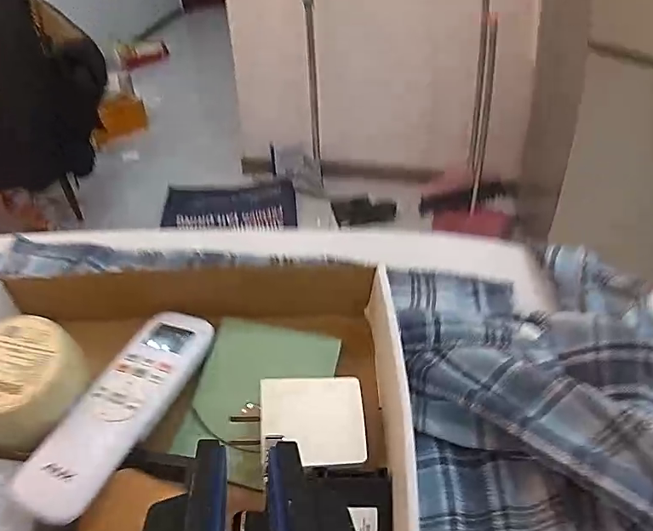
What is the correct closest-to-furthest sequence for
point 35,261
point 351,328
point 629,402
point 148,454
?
point 148,454
point 629,402
point 351,328
point 35,261

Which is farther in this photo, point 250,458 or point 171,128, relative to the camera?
point 171,128

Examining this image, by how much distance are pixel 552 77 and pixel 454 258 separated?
113.6 centimetres

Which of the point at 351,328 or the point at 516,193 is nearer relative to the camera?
the point at 351,328

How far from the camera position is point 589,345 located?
27.8 centimetres

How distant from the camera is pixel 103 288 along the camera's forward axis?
295 millimetres

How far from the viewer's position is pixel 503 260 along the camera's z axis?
0.37 m

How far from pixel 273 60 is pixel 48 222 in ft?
3.04

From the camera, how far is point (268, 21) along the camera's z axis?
1.49 metres

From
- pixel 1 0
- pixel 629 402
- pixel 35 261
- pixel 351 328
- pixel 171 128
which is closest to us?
pixel 629 402

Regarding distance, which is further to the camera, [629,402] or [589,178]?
[589,178]

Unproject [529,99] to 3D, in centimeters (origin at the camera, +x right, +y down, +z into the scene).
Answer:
(65.1, -52.4, 150.7)

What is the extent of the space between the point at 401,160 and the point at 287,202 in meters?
0.41

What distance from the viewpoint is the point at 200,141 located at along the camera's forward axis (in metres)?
2.08

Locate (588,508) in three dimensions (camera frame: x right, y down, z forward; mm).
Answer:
(139, 117, 223)

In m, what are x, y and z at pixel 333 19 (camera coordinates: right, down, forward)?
(0.044, -0.741, 1.461)

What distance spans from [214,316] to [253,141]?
5.151ft

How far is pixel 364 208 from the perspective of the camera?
1.65 meters

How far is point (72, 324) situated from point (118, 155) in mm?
1918

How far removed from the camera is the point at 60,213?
1.66 m

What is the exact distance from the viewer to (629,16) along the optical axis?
0.88m

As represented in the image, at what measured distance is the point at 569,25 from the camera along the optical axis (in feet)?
3.53

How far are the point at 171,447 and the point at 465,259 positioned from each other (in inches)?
9.47
